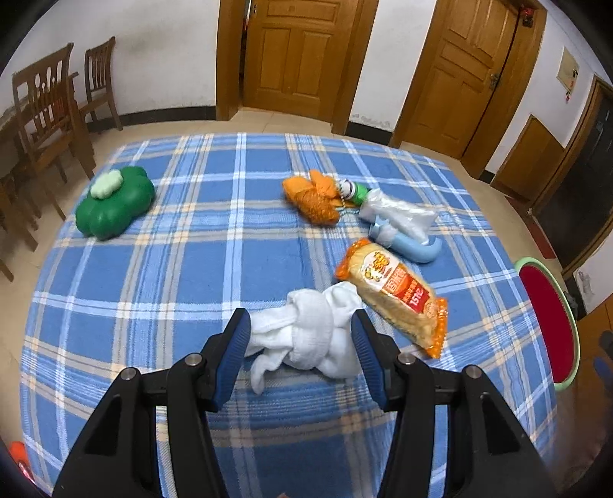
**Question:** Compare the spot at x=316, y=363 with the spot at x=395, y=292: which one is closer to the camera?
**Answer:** spot at x=316, y=363

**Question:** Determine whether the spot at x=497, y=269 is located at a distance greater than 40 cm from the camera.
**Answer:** No

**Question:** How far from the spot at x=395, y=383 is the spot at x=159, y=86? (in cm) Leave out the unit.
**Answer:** 211.7

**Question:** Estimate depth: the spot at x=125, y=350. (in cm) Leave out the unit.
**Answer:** 11.7

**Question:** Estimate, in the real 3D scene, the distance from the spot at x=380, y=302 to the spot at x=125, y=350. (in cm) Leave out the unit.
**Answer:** 18.3

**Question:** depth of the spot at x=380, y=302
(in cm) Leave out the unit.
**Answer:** 15.7

